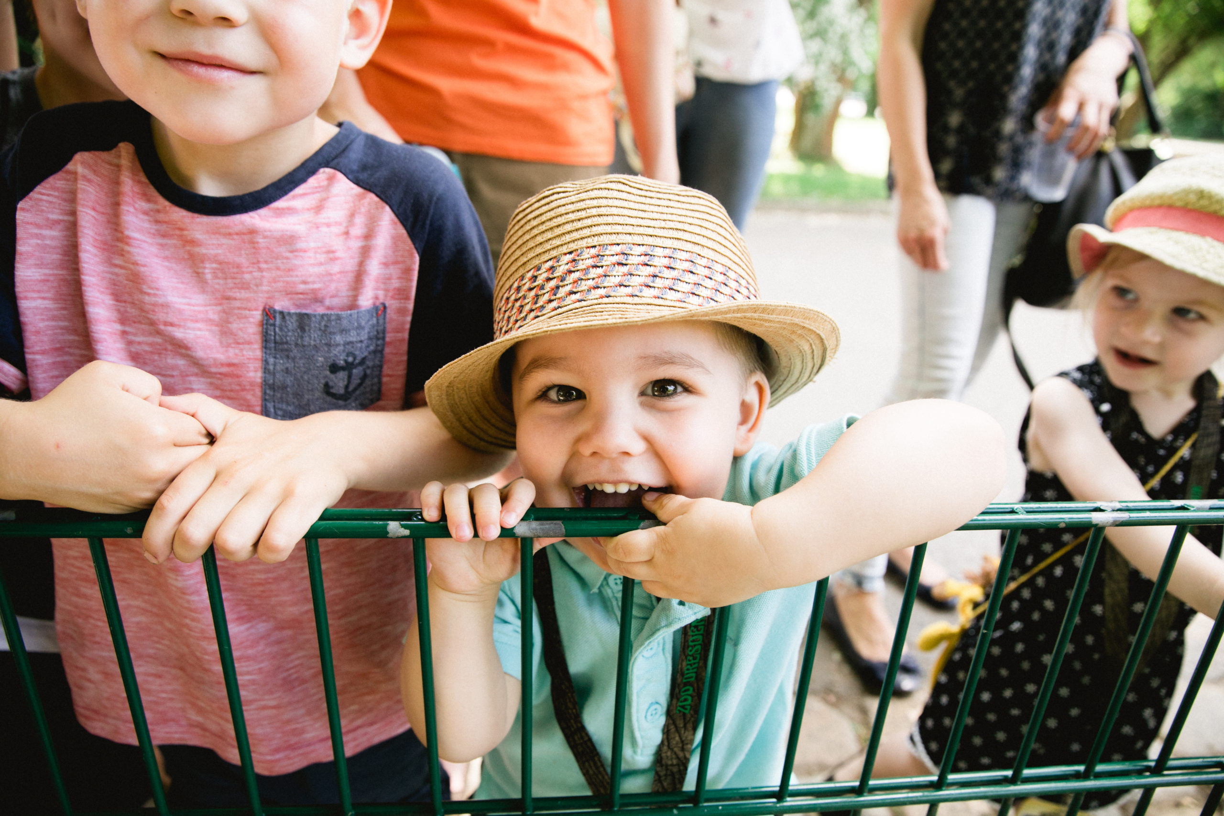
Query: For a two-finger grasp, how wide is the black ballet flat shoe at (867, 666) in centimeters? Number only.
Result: 7
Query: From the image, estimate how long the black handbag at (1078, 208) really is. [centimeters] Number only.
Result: 44
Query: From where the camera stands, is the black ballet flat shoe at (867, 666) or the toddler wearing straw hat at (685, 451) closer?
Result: toddler wearing straw hat
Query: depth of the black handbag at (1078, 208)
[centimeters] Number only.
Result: 141
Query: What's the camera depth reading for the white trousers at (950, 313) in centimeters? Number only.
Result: 144
